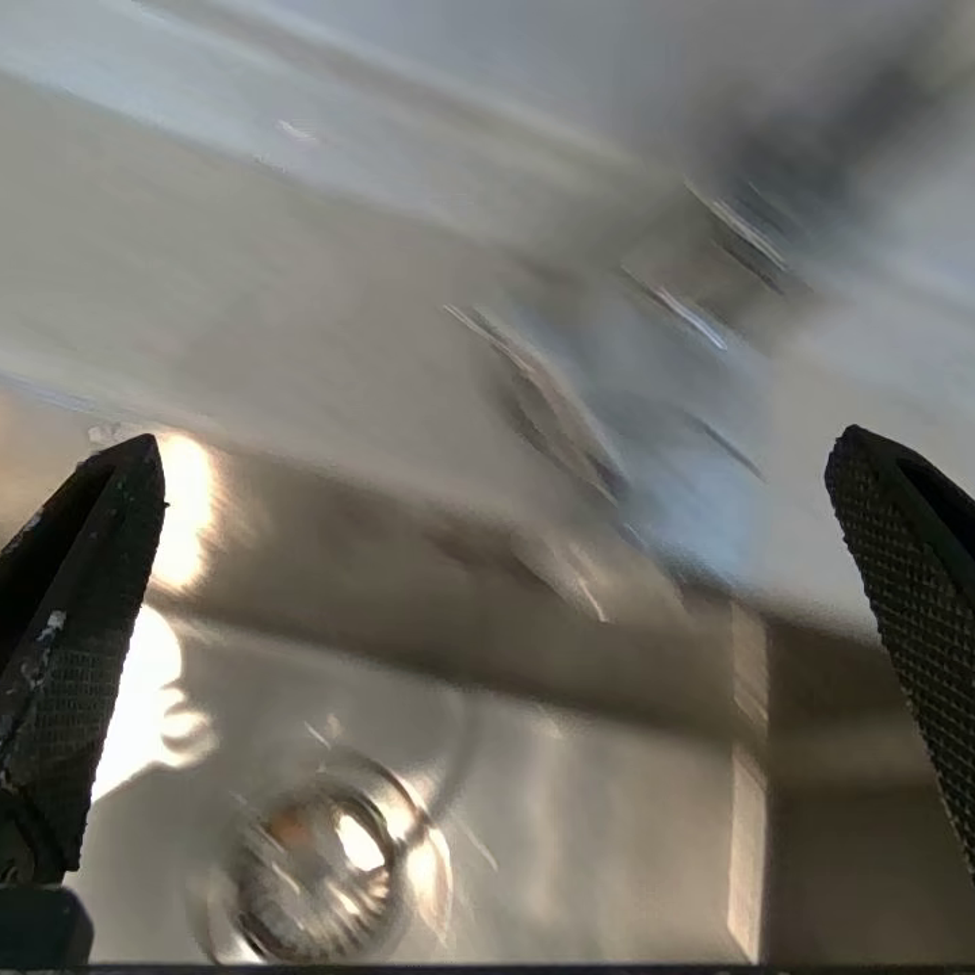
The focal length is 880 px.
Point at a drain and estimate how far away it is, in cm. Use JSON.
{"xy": [312, 868], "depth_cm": 41.9}
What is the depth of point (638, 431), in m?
0.315
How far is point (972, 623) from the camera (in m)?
0.088
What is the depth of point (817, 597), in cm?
32.7
